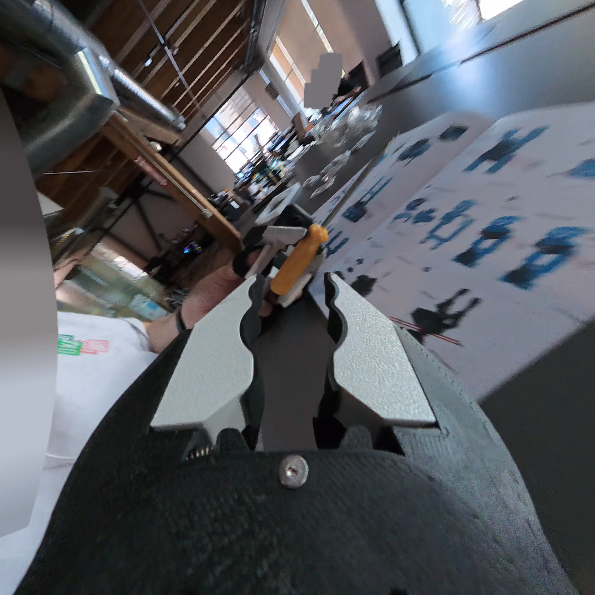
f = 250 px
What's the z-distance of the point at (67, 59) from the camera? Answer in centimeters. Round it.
Maybe 217 centimetres.
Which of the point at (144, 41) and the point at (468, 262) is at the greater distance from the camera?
That's the point at (144, 41).
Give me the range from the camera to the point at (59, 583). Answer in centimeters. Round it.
About 4 centimetres from the camera.
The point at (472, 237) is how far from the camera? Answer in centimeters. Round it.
20 centimetres or so.
